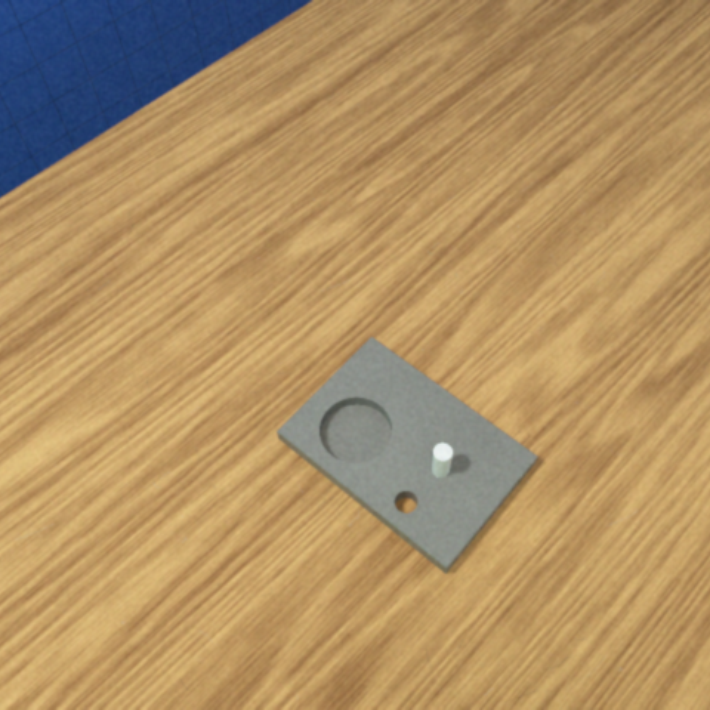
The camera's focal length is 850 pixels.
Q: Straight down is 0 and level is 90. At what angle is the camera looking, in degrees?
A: 31 deg
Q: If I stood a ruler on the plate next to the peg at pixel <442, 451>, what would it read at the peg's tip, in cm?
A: 2 cm
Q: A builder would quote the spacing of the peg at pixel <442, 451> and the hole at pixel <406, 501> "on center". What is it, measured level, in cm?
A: 2 cm
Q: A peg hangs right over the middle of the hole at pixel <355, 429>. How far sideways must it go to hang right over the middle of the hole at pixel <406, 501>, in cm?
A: 4 cm
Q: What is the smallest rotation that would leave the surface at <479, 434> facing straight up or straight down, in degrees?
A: 0 deg
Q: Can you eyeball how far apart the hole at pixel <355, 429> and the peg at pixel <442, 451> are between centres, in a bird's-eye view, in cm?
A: 5 cm
